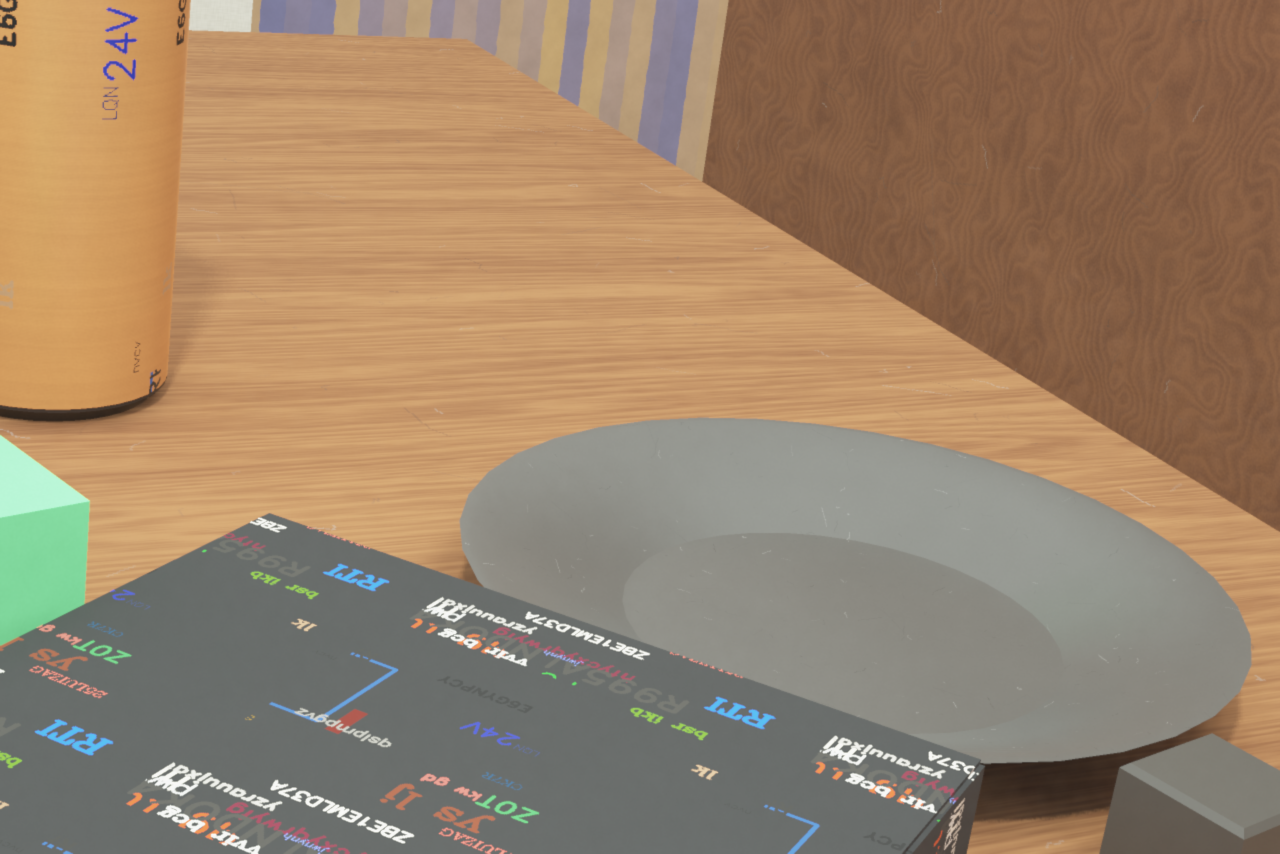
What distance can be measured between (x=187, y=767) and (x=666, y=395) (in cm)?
32.2

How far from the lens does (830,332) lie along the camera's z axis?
30.09 inches

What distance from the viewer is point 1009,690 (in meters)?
0.519

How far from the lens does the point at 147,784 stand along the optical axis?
0.375 m

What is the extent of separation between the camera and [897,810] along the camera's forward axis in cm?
40.0

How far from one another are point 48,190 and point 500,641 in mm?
208

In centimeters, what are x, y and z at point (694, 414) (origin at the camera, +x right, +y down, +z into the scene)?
(1.6, -0.4, 67.3)

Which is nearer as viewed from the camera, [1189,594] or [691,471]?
[1189,594]

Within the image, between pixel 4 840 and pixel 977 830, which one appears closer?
pixel 4 840

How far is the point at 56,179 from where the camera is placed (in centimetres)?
57.5

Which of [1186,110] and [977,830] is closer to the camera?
[977,830]

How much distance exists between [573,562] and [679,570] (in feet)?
0.101

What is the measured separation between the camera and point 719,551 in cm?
57.1

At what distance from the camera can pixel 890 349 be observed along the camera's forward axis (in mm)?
756

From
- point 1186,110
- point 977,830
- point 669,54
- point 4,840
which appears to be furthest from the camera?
point 669,54

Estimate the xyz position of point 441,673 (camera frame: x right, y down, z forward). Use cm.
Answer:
(-3.7, 4.6, 42.5)

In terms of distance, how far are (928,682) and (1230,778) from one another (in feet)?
0.280

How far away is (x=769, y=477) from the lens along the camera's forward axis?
60.1 centimetres

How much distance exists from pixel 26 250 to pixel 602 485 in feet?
0.519

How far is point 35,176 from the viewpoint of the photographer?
0.574m

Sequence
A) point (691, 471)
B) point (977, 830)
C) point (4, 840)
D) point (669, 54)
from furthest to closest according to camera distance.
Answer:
point (669, 54)
point (691, 471)
point (977, 830)
point (4, 840)

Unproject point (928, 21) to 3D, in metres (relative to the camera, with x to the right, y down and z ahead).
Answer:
(0.132, -0.186, 1.047)

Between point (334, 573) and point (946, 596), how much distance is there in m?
0.172
